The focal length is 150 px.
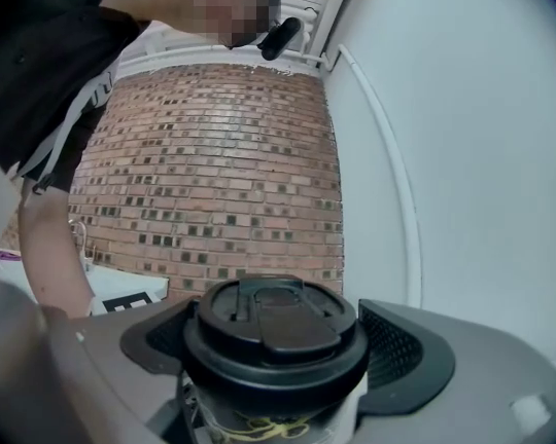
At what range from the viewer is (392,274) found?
449mm

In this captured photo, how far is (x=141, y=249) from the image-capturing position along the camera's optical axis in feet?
1.94

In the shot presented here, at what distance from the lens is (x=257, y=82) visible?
92.4cm

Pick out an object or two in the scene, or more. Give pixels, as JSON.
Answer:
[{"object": "lid", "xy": [276, 320]}]

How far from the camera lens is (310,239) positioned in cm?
74.5

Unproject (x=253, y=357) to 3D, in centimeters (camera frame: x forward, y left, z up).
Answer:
(5.7, 1.1, -6.2)

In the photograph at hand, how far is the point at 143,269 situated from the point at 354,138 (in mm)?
1219

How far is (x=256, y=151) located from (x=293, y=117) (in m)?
0.38

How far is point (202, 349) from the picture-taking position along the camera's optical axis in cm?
6.1

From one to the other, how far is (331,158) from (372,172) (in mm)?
338

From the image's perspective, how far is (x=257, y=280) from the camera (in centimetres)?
10.9

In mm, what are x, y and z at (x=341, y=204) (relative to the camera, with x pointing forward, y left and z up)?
(819, -348, 100)

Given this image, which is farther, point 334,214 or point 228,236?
point 334,214

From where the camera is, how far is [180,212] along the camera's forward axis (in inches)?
25.98

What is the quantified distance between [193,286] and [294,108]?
1.20 meters

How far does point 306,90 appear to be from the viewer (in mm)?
986

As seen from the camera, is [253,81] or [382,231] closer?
[382,231]
